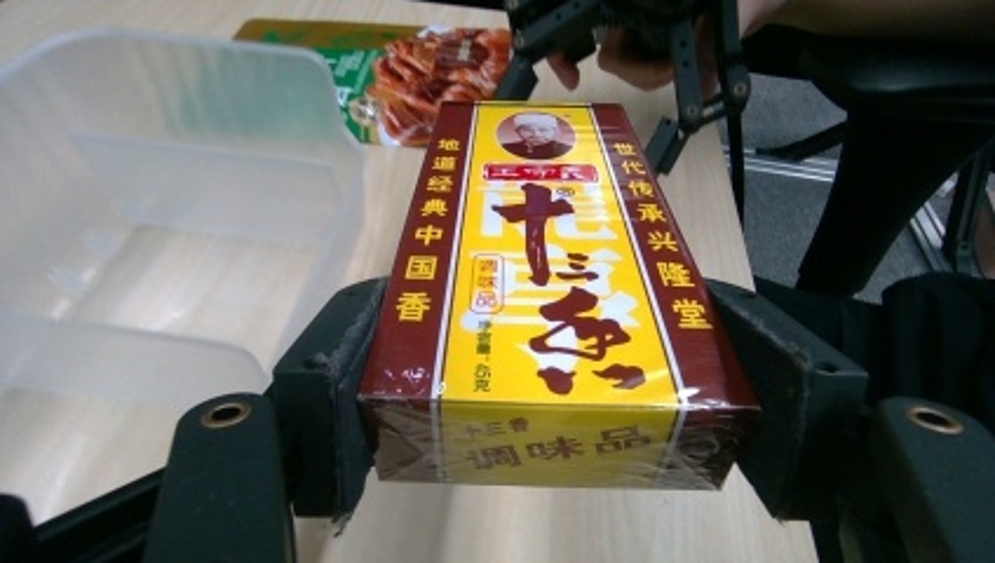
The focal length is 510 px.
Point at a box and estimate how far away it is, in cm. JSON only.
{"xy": [554, 376], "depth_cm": 7.6}
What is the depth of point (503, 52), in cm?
41.7
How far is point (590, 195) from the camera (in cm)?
12.0
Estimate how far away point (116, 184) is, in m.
0.259
